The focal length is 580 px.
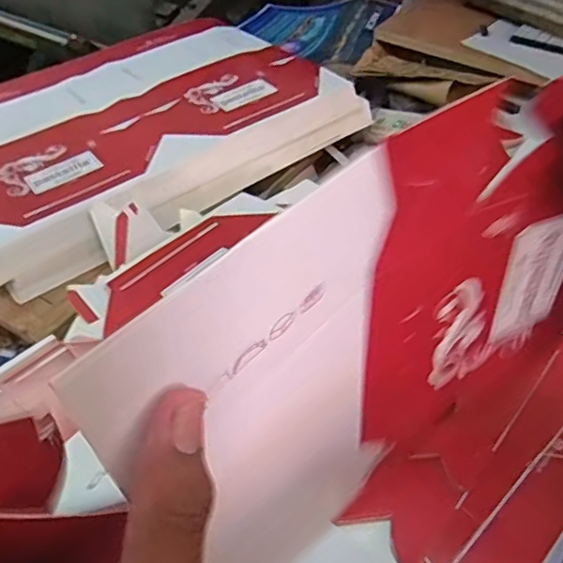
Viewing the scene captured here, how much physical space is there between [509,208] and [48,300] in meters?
0.544

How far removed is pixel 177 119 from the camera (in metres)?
0.813

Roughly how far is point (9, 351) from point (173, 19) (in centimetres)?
84.0

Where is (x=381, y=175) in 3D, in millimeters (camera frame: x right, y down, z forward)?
(35, -36, 201)

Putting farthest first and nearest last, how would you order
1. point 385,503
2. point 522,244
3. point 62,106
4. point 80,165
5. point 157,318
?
point 62,106 > point 80,165 > point 385,503 > point 522,244 > point 157,318

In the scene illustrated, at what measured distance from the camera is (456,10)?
0.995m

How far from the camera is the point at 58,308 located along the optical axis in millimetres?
659

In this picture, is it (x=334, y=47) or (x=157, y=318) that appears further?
(x=334, y=47)

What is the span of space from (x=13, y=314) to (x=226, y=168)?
31.6cm

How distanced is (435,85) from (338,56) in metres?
0.270

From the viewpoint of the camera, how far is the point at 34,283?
26.26 inches

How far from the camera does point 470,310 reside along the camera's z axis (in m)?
0.314

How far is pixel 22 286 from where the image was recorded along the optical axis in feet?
2.174

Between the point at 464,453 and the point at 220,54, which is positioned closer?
the point at 464,453

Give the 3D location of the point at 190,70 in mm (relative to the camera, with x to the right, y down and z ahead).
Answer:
(-140, -325, 921)

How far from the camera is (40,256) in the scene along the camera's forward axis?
668 millimetres

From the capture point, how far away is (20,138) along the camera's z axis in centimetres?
81.7

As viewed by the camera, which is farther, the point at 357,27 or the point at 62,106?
the point at 357,27

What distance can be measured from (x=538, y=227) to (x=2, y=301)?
1.935 ft

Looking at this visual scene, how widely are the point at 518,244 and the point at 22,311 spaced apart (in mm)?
545

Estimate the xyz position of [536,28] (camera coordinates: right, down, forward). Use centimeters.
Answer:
(40.8, -40.3, 92.3)

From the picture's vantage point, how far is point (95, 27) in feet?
4.505

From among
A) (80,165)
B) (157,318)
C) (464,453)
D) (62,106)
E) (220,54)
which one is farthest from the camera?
(220,54)
